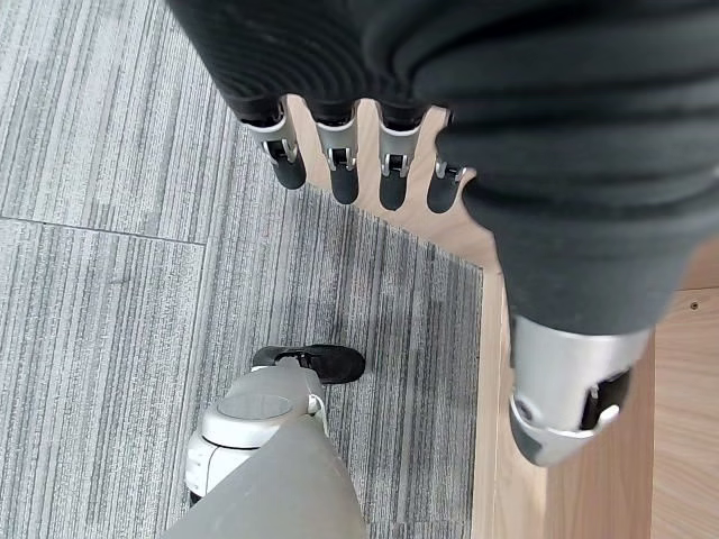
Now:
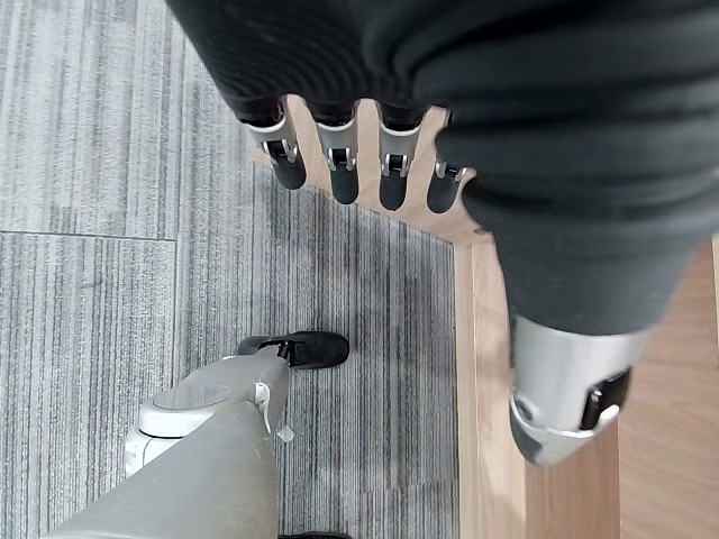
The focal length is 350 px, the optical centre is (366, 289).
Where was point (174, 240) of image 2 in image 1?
[203, 244]
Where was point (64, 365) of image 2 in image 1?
[84, 358]
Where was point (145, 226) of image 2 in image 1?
[177, 228]
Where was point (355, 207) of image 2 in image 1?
[384, 223]
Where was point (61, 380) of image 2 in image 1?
[79, 372]
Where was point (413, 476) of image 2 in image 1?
[422, 512]
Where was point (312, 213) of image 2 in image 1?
[341, 228]
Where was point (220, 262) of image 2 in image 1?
[245, 269]
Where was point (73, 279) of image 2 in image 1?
[103, 274]
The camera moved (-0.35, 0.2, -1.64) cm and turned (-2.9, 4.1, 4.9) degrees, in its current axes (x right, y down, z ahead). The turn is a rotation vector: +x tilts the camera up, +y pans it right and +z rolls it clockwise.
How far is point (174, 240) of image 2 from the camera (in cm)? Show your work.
Match in image 1: (203, 244)
Lens distortion: small
With the camera's turn undone = (203, 244) rotated by (2.9, -4.1, -4.9) degrees = (166, 240)
Disparity in x = 166 − 174 = -8 px, too small to triangulate
Depth ≈ 56.4 cm
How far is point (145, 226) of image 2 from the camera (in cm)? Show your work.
Match in image 1: (177, 228)
Lens distortion: small
With the camera's turn undone = (177, 228) rotated by (2.9, -4.1, -4.9) degrees = (136, 225)
Disparity in x = 136 − 145 = -9 px, too small to triangulate
Depth ≈ 55.2 cm
